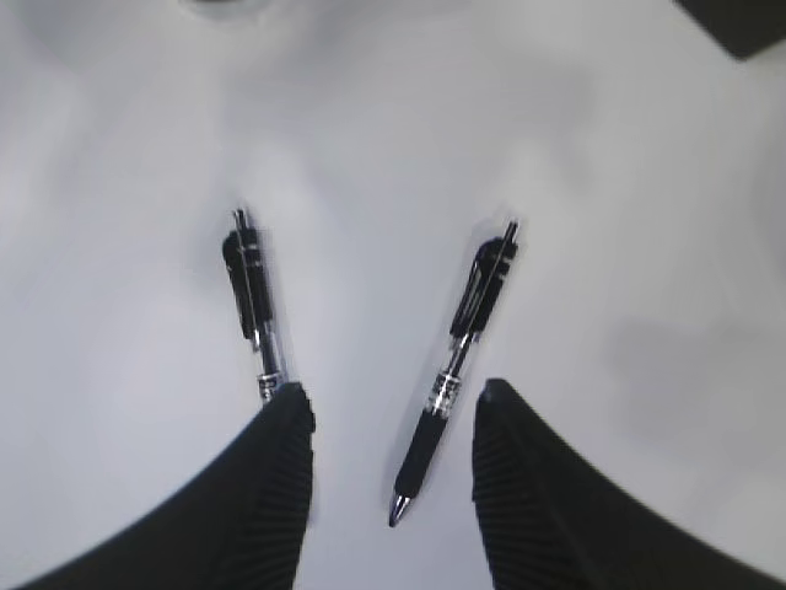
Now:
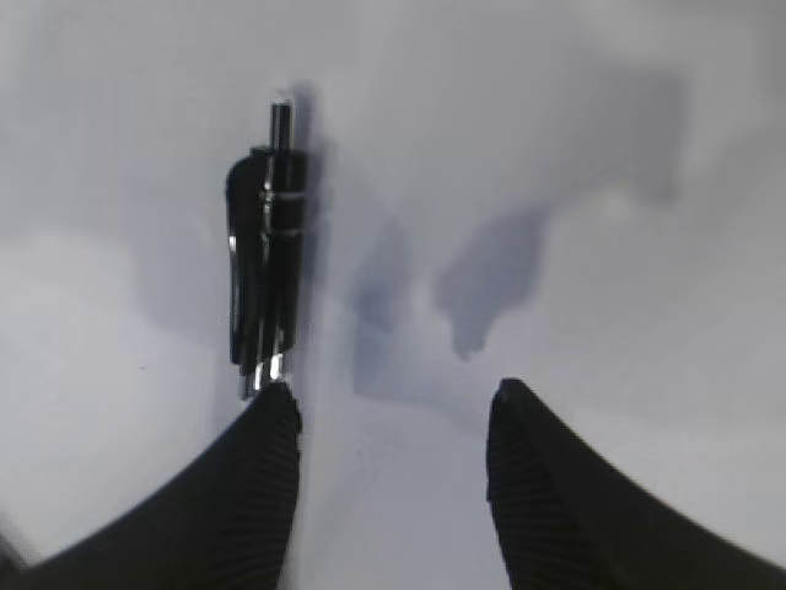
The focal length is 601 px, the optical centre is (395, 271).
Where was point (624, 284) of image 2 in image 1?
[651, 349]
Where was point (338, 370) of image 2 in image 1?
[496, 355]
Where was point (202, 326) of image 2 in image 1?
[438, 313]
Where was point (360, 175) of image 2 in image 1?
[534, 260]
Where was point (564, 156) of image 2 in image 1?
[631, 276]
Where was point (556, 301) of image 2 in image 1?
[615, 348]
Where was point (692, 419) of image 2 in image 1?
[676, 437]
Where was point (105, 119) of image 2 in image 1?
[431, 208]
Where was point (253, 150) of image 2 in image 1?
[495, 236]
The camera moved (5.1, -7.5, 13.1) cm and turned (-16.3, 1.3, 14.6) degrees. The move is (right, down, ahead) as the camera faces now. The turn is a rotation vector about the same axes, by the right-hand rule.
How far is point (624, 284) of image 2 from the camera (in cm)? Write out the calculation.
Same point in image 1: (651, 349)
Lens distortion: small
Without the rotation = (651, 349) rotated by (16.3, -1.3, -14.6) degrees = (629, 112)
Disparity in y = 112 - 284 = -172 px
Pixels from centre = 112 - 271 = -159 px
Depth = (focal length · move down - pixels from centre · move ahead) / disparity = (601 · (-7.5) - (-159) · 13.1) / (-172) = (-4507.5 - (-2082.9)) / (-172) = -2424.6 / (-172) = 14.1 cm
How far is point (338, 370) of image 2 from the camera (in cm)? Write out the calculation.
Same point in image 1: (496, 355)
Lens distortion: small
Without the rotation = (496, 355) rotated by (16.3, -1.3, -14.6) degrees = (479, 158)
Disparity in y = 158 - 370 = -212 px
Pixels from centre = 158 - 271 = -113 px
Depth = (focal length · move down - pixels from centre · move ahead) / disparity = (601 · (-7.5) - (-113) · 13.1) / (-212) = (-4507.5 - (-1480.3)) / (-212) = -3027.2 / (-212) = 14.3 cm
